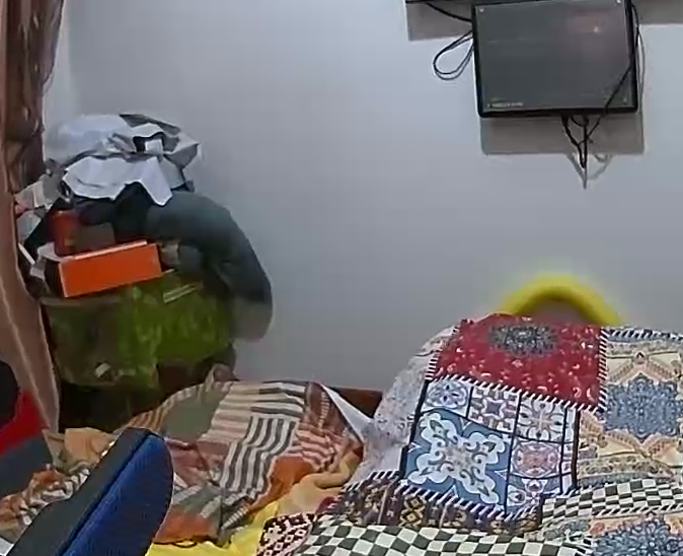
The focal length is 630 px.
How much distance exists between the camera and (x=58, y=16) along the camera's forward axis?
2033mm

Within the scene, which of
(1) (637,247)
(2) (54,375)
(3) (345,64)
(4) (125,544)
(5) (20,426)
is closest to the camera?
(4) (125,544)

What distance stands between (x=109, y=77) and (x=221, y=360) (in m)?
1.063

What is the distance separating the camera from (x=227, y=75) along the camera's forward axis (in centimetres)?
183.9

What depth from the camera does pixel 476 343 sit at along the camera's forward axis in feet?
2.997

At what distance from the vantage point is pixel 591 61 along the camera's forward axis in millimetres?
1325

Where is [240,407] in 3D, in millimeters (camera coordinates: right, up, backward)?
(-209, -263, -1257)

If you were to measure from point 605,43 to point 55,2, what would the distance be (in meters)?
1.867

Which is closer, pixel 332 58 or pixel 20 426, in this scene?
pixel 20 426

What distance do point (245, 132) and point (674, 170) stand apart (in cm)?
122.1

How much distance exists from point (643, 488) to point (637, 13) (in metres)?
1.186

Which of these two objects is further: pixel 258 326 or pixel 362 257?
pixel 258 326

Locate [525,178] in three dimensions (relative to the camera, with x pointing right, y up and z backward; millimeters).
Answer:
(466, 256, -1540)

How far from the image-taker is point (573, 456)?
0.727 metres

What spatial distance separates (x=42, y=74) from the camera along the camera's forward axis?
201.0 centimetres

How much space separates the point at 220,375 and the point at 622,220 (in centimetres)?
124.6

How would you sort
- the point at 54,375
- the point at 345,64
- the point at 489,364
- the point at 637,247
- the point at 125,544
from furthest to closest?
the point at 54,375 → the point at 345,64 → the point at 637,247 → the point at 489,364 → the point at 125,544

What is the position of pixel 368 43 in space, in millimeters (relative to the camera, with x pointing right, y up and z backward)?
(63, 639, -1630)

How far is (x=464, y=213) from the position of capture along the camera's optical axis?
1634 millimetres

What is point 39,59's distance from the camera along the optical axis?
197.7 cm

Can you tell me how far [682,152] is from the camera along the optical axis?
53.01 inches

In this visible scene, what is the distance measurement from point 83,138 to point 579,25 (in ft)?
4.633

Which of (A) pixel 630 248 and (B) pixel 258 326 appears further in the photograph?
(B) pixel 258 326
